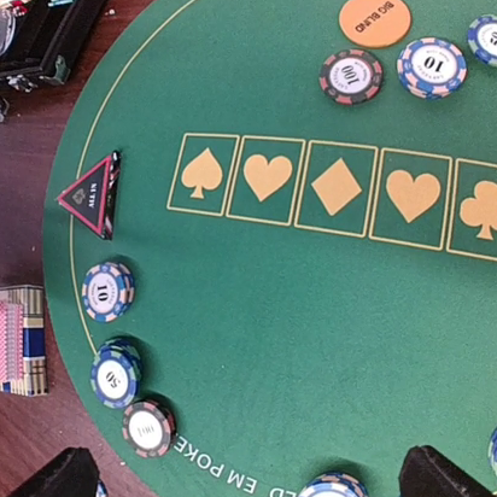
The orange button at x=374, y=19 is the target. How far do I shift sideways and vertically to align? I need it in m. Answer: 0.087 m to the right, then 0.141 m up
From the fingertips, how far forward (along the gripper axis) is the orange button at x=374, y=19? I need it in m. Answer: 0.218 m
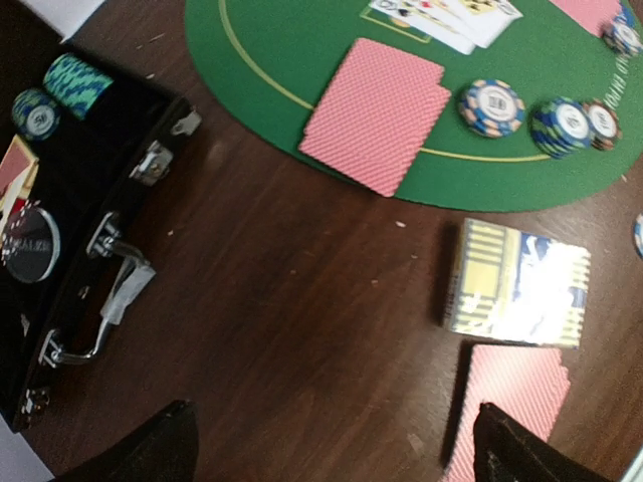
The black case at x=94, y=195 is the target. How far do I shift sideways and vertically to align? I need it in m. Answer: 0.161 m to the left, then 0.043 m up
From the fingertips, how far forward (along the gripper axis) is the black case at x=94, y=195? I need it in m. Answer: 0.122 m
